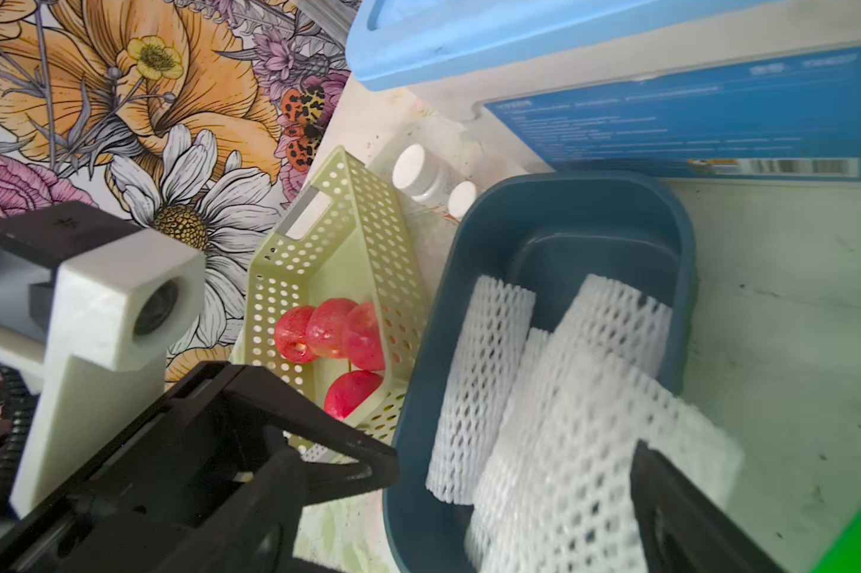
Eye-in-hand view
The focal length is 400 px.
> Suppose the gripper slides to the right. Is it moving away from the dark blue tub at column 586, row 214? Answer yes or no.
No.
> Tell me whether the dark blue tub at column 586, row 214 has to head closer to the camera or farther from the camera to reach the pale tray at column 335, row 194.
Farther.
> Could you check if the dark blue tub at column 586, row 214 is to the left or right of the pale tray at column 335, row 194 in this image?
Right.
